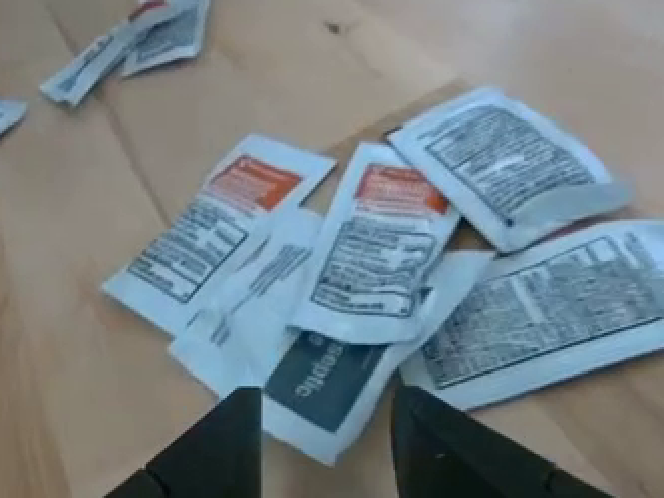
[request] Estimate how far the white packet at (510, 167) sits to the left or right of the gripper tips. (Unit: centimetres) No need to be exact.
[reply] Right: 4 cm.
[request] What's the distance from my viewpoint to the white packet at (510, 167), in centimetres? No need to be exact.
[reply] Around 15 cm.
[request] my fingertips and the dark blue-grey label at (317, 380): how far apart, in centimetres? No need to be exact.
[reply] Around 2 cm.
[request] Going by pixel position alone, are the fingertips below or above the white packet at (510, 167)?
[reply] Below.
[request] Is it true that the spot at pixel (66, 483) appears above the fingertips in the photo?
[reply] No.
